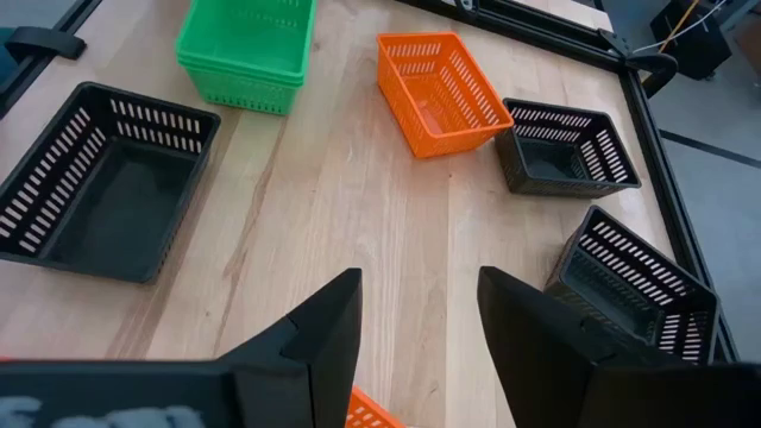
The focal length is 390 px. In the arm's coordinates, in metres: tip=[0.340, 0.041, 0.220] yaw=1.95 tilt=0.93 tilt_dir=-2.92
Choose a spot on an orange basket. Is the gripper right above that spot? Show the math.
Orange basket: pixel (371, 411)
Where the gripper would land: (333, 389)
Offset right in the picture ≈ 0.022 m
Offset up in the picture ≈ -0.018 m
Picture right, in the arm's axes = (cos(yaw), sin(yaw)) = (cos(1.95), sin(1.95)) = (-0.370, 0.929)
Picture up, in the arm's axes = (-sin(yaw), cos(yaw)) = (-0.929, -0.370)
Move = offset right × picture right + offset up × picture up = 0.022 × (-0.370, 0.929) + (-0.018) × (-0.929, -0.370) = (0.009, 0.027) m
New position = tip + move = (0.340, 0.041) + (0.009, 0.027) = (0.349, 0.068) m
Length of the move = √(0.009² + 0.027²) = 0.028 m
Lined up (within 0.02 m)? 0.028 ≥ 0.02, so no
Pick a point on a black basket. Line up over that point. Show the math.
Black basket: pixel (99, 186)
Where the gripper would land: (333, 389)
Offset right in the picture ≈ -0.214 m
Offset up in the picture ≈ 0.150 m
Picture right, in the arm's axes = (cos(yaw), sin(yaw)) = (cos(1.95), sin(1.95)) = (-0.370, 0.929)
Picture up, in the arm's axes = (-sin(yaw), cos(yaw)) = (-0.929, -0.370)
Move = offset right × picture right + offset up × picture up = -0.214 × (-0.370, 0.929) + 0.150 × (-0.929, -0.370) = (-0.060, -0.254) m
New position = tip + move = (0.340, 0.041) + (-0.060, -0.254) = (0.280, -0.213) m
Length of the move = √((-0.060)² + (-0.254)²) = 0.261 m
Lined up before moving (within 0.02 m)? 0.261 ≥ 0.02, so no
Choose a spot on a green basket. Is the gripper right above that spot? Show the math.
Green basket: pixel (244, 41)
Where the gripper would land: (333, 389)
Offset right in the picture ≈ -0.135 m
Offset up in the picture ≈ 0.369 m
Picture right, in the arm's axes = (cos(yaw), sin(yaw)) = (cos(1.95), sin(1.95)) = (-0.370, 0.929)
Picture up, in the arm's axes = (-sin(yaw), cos(yaw)) = (-0.929, -0.370)
Move = offset right × picture right + offset up × picture up = -0.135 × (-0.370, 0.929) + 0.369 × (-0.929, -0.370) = (-0.293, -0.262) m
New position = tip + move = (0.340, 0.041) + (-0.293, -0.262) = (0.047, -0.221) m
Length of the move = √((-0.293)² + (-0.262)²) = 0.393 m
Lined up (within 0.02 m)? 0.393 ≥ 0.02, so no
